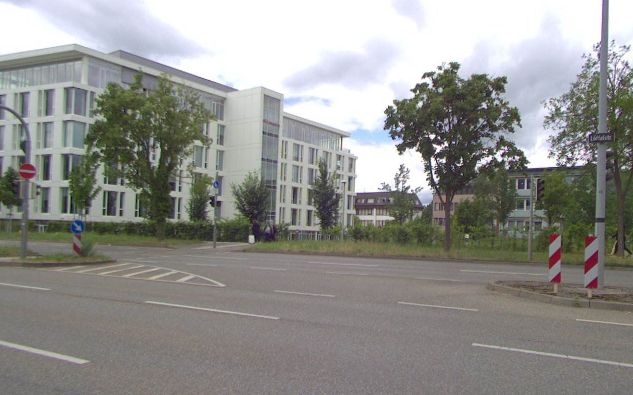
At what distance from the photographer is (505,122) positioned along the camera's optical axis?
22.3 meters

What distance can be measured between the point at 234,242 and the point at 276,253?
919cm

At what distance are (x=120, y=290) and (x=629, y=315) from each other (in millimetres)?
9674

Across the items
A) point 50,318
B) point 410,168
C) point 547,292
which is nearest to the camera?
point 50,318

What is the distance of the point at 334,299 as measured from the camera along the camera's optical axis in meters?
9.70

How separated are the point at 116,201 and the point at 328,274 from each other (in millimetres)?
50947

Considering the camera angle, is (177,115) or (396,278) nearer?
(396,278)

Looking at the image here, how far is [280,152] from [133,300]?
6274cm

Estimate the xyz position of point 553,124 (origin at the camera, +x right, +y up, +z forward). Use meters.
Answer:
(10.05, 2.96, 21.04)

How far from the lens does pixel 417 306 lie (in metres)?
8.94

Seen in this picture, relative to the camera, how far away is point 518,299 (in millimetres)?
9969

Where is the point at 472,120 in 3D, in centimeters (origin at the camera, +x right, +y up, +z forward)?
(742, 351, 2371)

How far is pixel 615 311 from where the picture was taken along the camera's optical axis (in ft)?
29.8

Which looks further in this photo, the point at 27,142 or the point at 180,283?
the point at 27,142

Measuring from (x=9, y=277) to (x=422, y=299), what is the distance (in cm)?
1017

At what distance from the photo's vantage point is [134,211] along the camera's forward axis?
200ft

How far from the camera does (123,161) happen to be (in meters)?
34.9

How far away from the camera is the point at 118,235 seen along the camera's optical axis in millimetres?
36659

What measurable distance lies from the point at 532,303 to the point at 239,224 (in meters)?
29.9

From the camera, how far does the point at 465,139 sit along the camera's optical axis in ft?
75.5

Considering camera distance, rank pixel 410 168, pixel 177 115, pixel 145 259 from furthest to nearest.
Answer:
pixel 410 168 > pixel 177 115 > pixel 145 259

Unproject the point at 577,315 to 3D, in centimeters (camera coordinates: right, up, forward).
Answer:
(439, -190, 817)

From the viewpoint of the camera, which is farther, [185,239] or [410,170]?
[410,170]
